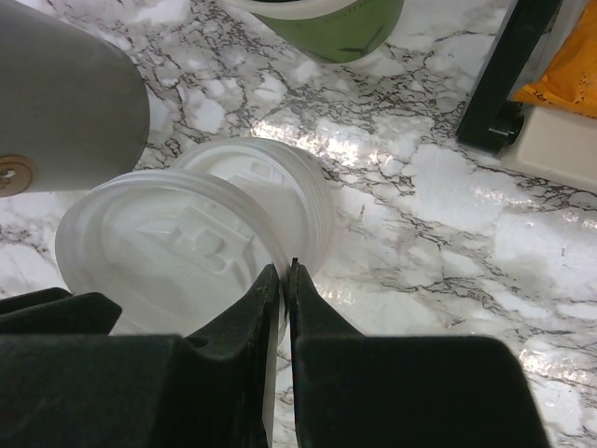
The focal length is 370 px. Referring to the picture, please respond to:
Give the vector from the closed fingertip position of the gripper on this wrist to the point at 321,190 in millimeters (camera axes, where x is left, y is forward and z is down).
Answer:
(-18, 64, -40)

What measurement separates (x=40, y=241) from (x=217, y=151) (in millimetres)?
199

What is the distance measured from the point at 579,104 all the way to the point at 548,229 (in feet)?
0.25

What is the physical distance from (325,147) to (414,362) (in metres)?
0.20

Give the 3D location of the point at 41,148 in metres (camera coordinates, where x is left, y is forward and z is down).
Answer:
(0.130, 0.181, -0.038)

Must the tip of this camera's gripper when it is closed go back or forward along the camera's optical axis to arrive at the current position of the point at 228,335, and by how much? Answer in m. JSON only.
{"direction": "back", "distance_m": 0.069}

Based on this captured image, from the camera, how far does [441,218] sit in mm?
208

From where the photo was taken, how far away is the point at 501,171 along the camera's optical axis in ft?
0.65

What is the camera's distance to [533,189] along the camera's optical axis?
195 mm

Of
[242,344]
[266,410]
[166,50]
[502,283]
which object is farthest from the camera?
[166,50]

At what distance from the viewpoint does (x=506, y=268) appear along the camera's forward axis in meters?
0.20

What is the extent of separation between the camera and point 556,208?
19.3 centimetres

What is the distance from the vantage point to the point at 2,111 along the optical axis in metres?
0.16

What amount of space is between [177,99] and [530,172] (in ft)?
0.69

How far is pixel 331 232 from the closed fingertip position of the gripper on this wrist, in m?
0.08

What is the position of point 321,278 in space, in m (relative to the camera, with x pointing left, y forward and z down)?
(-0.013, 0.230, 0.033)

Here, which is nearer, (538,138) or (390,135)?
(538,138)

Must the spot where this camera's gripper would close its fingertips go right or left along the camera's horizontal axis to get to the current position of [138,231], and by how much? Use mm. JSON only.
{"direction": "left", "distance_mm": 59}

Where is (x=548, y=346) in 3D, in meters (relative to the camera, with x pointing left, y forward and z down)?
(-0.138, 0.203, 0.068)

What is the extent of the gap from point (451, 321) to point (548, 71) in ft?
0.45

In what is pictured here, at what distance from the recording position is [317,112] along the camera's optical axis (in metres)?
0.22

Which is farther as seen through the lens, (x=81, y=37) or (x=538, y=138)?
(x=81, y=37)

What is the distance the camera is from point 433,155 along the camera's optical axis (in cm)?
20.5

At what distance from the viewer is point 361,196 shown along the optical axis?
0.22 meters

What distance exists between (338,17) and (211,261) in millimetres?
102

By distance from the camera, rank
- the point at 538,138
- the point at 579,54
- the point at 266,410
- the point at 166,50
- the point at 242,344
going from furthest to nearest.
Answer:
the point at 166,50 → the point at 538,138 → the point at 579,54 → the point at 266,410 → the point at 242,344

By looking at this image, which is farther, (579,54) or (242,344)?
(579,54)
